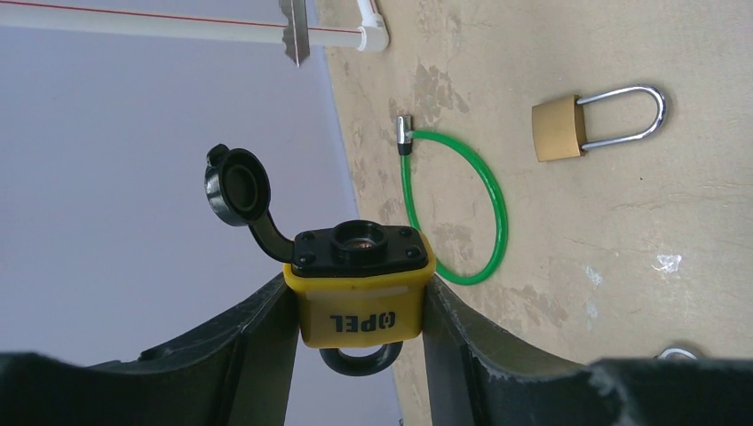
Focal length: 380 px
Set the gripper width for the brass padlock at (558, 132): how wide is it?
4.5 cm

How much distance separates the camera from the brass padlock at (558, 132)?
35.8 cm

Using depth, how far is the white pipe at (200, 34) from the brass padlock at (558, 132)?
40.4 cm

